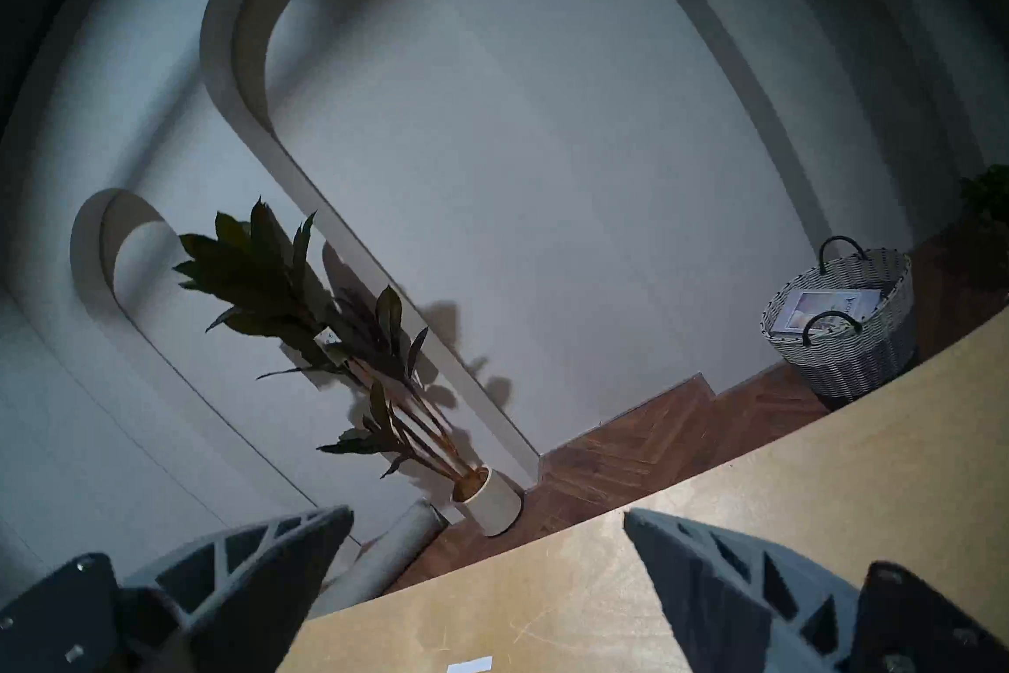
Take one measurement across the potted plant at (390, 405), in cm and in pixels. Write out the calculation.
Real size ≈ 146.7 cm
Edge pixels: (215, 220), (507, 528)
Size in the image = √((507 − 215)² + (528 − 220)²) = 424 px
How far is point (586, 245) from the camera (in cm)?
151.1
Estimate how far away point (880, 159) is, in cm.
116.8
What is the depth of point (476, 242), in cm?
157.8
